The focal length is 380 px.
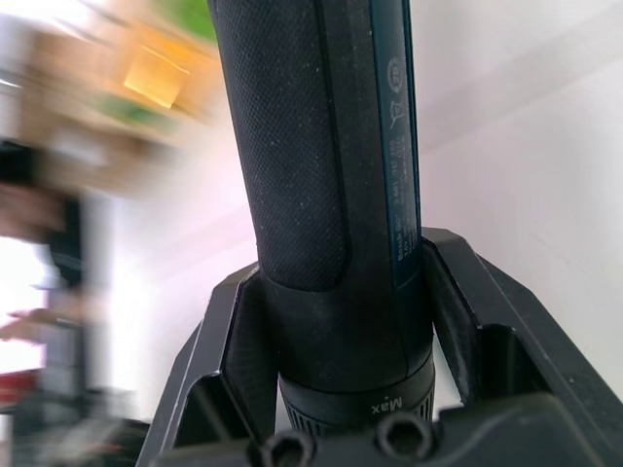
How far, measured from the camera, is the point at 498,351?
0.200 ft

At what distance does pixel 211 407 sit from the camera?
0.062 meters

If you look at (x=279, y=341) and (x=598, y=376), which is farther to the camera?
(x=279, y=341)

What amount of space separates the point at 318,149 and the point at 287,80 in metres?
0.012

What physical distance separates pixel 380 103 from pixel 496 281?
1.44 inches

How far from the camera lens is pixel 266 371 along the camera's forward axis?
77 mm

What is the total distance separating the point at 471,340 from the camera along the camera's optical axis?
0.061 metres

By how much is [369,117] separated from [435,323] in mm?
45

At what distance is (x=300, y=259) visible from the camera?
0.229 feet

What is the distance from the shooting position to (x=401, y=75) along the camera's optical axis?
6.5cm

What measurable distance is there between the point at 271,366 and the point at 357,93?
0.056 metres

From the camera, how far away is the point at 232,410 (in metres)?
0.063

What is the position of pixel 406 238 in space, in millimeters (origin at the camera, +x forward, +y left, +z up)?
(72, -18, -1)

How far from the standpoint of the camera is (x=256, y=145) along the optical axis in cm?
6.6

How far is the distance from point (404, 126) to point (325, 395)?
0.056 meters

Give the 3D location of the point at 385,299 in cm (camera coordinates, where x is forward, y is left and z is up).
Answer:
(7.2, -1.4, -1.3)

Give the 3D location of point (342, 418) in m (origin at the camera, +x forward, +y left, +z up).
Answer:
(0.080, -0.006, -0.039)

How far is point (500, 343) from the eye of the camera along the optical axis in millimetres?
60
